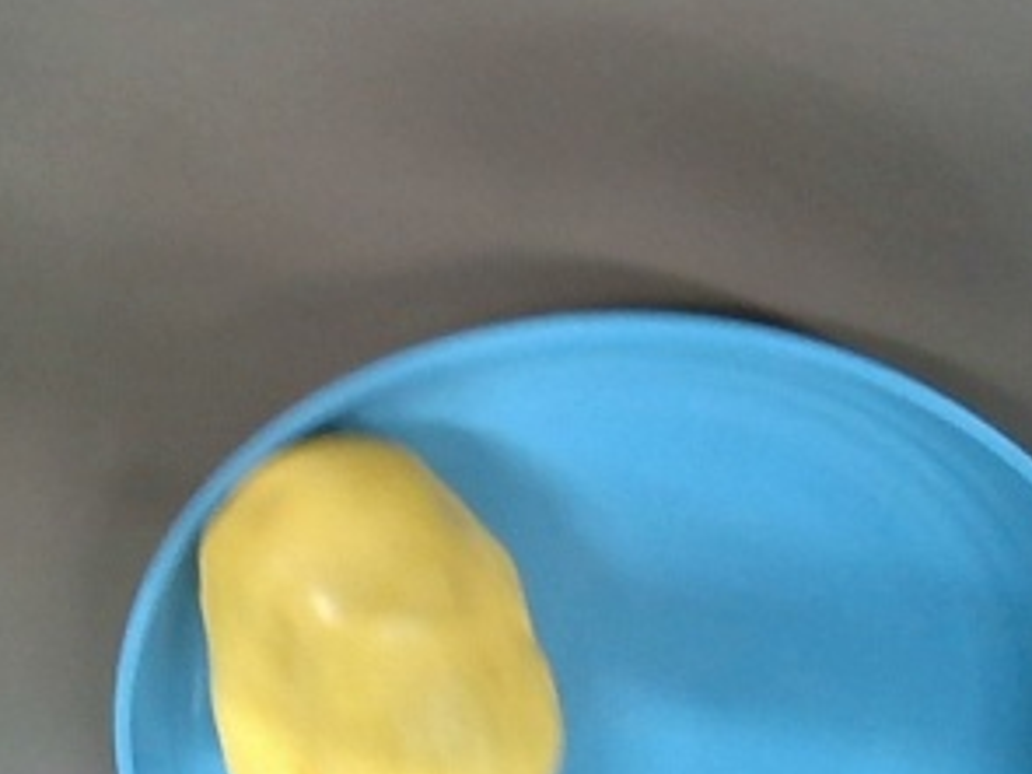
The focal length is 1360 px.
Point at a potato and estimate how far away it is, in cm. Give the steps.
Location: (383, 674)
Edges: (218, 735), (533, 630)
Size in the image = sqrt((533 - 218)^2 + (735 - 630)^2) = 332 px
Physical size ≈ 5.6 cm
Depth = focal length * physical size / size in the image = 1360 * 5.6 / 332 = 22.9 cm
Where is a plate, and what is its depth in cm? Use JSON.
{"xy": [869, 639], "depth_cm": 25.9}
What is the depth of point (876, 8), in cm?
21.7
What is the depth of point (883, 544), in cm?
24.9
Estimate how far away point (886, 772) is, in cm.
27.1
